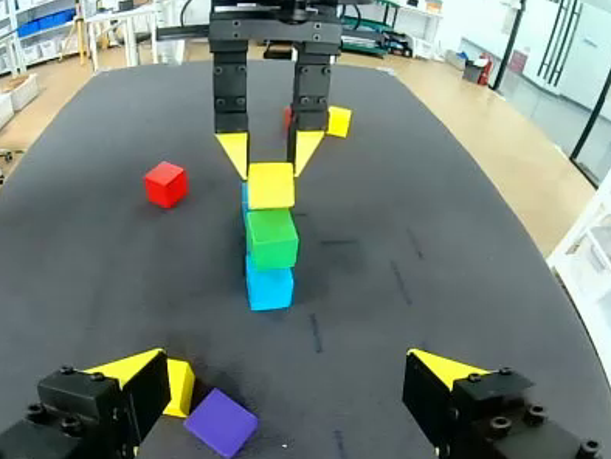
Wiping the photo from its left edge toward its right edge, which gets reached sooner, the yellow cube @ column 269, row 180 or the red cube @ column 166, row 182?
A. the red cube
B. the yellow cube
A
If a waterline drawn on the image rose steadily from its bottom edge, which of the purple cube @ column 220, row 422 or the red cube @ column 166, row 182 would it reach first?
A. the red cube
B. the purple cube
B
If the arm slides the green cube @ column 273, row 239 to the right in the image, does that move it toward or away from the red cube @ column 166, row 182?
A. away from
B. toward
A
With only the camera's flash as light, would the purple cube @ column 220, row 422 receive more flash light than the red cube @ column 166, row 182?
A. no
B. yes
B
